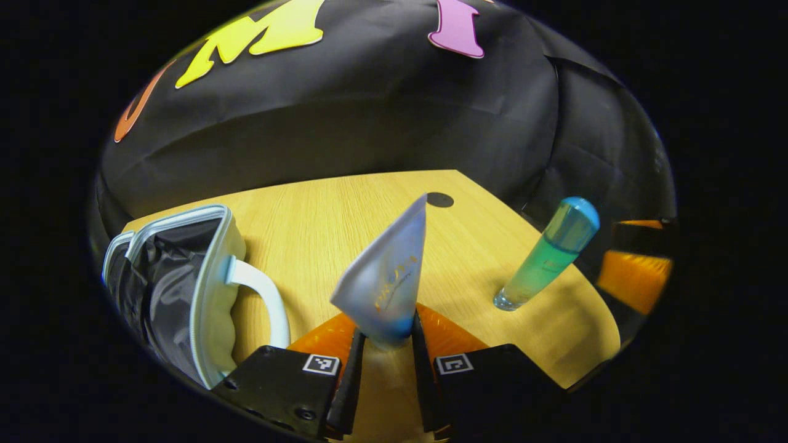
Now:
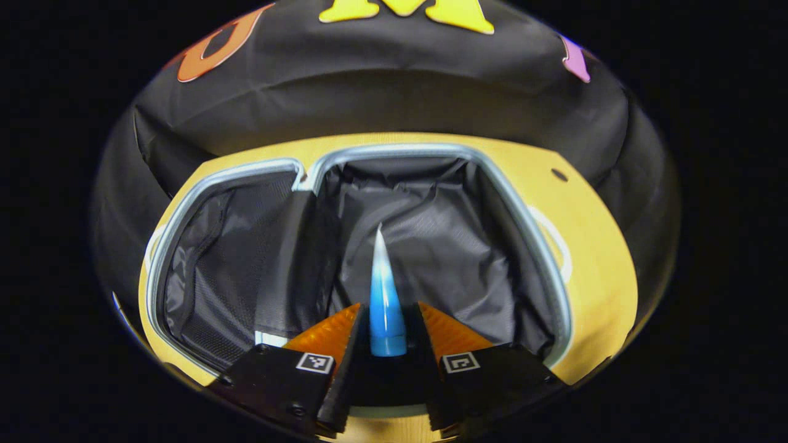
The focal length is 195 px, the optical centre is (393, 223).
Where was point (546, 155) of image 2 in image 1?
[428, 178]
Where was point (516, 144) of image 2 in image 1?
[380, 174]
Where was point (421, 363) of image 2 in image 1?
on the gripper
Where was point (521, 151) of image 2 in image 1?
[381, 182]
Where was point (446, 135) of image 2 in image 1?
[283, 185]
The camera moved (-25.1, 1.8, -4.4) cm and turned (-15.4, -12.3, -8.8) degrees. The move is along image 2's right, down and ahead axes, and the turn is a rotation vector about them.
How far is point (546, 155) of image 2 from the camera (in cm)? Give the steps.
Same point in image 1: (428, 178)
Lens distortion: too large to triangulate
Depth ≈ 39.6 cm
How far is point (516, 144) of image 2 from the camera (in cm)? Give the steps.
Same point in image 1: (380, 174)
Lens distortion: too large to triangulate
Depth ≈ 40.9 cm
